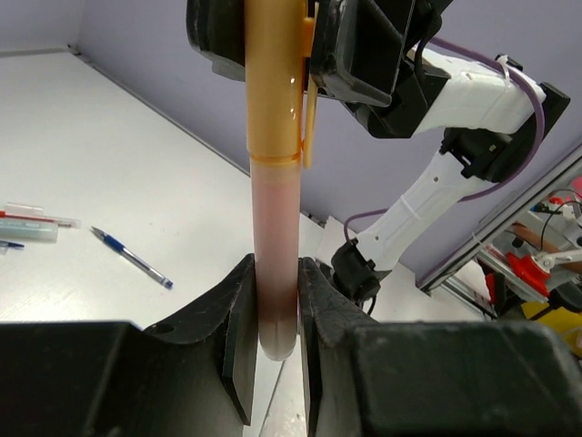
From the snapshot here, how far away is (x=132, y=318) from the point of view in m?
0.438

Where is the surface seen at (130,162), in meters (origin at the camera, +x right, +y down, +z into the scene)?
(-0.295, -0.110, 0.639)

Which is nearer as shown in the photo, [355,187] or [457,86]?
[457,86]

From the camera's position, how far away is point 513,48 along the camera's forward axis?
0.644 meters

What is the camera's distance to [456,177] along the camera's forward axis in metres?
0.456

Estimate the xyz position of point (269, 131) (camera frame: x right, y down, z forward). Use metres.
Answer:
(-0.006, -0.024, 0.092)

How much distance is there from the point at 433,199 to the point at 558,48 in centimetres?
42.4

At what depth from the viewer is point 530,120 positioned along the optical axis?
384 millimetres

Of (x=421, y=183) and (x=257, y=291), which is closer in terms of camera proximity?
(x=257, y=291)

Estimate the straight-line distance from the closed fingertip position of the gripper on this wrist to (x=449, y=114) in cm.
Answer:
25.1

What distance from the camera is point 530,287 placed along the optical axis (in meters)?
1.375

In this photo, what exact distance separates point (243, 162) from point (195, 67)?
9.39 inches

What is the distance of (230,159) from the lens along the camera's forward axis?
885 millimetres

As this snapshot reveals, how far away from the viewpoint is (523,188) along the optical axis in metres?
0.750

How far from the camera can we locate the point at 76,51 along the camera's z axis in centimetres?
83.8

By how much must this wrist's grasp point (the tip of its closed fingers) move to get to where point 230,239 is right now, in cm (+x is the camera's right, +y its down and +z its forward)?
(-10.8, 1.3, 49.2)

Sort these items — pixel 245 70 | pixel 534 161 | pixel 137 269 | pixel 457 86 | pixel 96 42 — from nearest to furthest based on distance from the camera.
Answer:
pixel 245 70
pixel 457 86
pixel 137 269
pixel 534 161
pixel 96 42

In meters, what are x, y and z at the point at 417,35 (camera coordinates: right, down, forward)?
(0.083, -0.125, 0.234)

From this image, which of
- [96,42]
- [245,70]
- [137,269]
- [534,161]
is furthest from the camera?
[96,42]

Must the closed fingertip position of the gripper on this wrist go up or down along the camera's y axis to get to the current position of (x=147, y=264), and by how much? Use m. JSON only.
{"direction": "down", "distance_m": 0.041}

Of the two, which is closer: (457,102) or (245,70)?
(245,70)

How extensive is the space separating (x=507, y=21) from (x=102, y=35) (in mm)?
853

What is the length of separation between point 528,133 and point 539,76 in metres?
0.370

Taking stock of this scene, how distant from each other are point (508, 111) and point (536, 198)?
466 millimetres

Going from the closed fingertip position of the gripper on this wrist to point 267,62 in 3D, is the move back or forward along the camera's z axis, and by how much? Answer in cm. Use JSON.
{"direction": "back", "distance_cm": 6.6}

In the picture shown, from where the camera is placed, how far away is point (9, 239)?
1.375 ft

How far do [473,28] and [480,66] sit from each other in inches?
15.03
